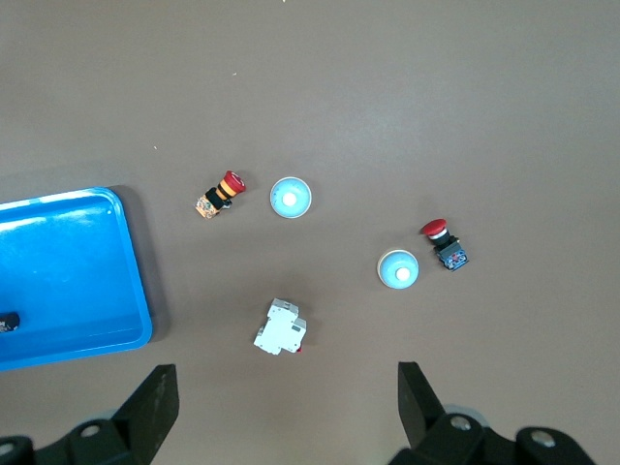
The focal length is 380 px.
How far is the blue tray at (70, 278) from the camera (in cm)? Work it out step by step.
True span ≈ 26.0 cm
Edges: (51, 195), (77, 356)
Span in pixels = √((77 − 51)² + (356 − 195)²) = 163 px
Distance = focal length × true span ÷ span in pixels = 380 × 26.0 ÷ 163 = 60.6 cm
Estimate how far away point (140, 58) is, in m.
0.560
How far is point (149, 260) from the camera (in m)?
0.609
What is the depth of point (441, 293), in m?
0.613
